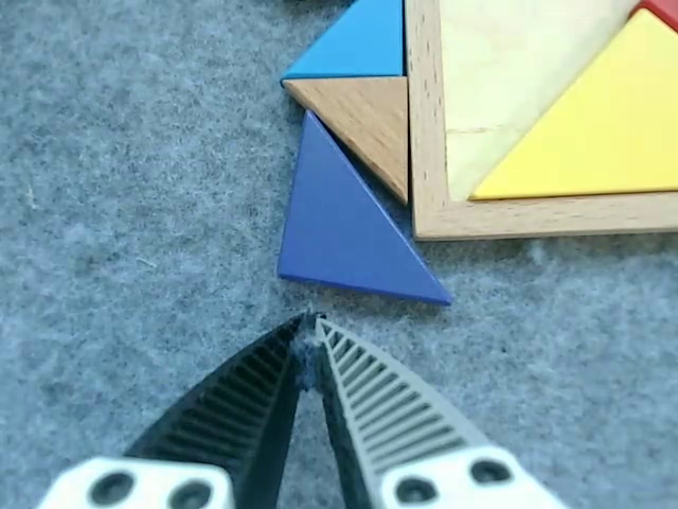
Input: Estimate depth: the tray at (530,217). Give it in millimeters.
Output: 121 millimeters.
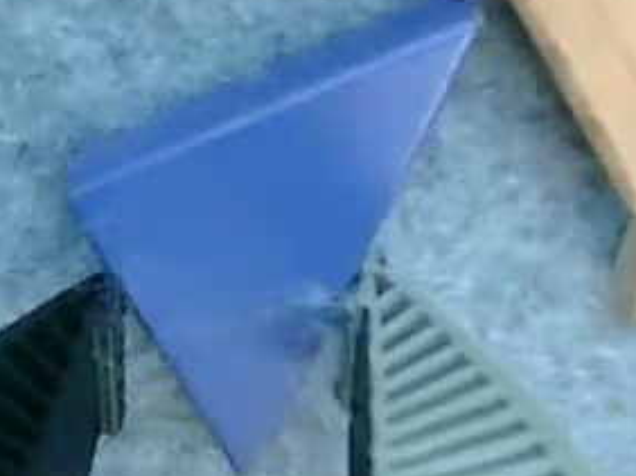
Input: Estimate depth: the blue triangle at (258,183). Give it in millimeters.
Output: 104 millimeters.
